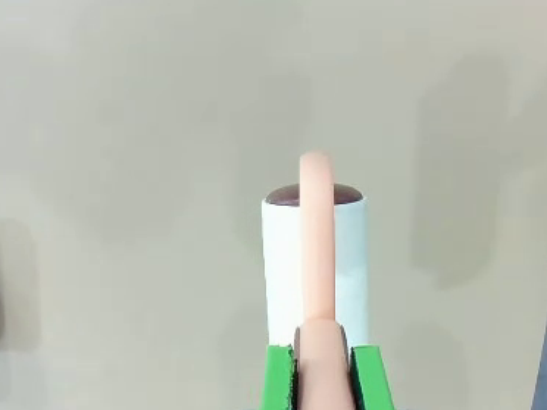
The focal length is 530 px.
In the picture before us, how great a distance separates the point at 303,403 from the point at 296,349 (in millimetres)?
28

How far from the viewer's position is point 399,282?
35.3 centimetres

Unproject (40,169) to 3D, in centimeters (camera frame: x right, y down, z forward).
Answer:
(-21.6, -3.5, 46.6)

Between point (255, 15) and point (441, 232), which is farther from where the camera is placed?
point (255, 15)

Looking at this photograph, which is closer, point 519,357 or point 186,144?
point 519,357

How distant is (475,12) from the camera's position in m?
0.326

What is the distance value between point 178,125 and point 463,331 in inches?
10.21

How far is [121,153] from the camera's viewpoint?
1.412ft

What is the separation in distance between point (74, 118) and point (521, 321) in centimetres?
39.4

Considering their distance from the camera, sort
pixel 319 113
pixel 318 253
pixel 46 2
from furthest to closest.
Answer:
pixel 46 2 > pixel 319 113 > pixel 318 253

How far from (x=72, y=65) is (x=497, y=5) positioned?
0.350 m

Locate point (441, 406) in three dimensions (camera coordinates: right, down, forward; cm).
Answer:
(11.6, 14.1, 34.3)

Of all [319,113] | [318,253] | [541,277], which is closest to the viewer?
[318,253]

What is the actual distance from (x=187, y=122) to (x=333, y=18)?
13.4cm

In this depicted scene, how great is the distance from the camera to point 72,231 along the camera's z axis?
0.454 m

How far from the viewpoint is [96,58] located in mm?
437

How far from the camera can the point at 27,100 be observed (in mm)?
470

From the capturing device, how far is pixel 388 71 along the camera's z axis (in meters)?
0.349

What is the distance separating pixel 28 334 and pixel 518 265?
0.445m

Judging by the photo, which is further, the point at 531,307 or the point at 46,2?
the point at 46,2

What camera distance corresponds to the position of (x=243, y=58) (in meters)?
0.387

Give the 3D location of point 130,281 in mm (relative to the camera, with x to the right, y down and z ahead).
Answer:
(-120, 62, 433)

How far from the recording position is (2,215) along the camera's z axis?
1.605 ft
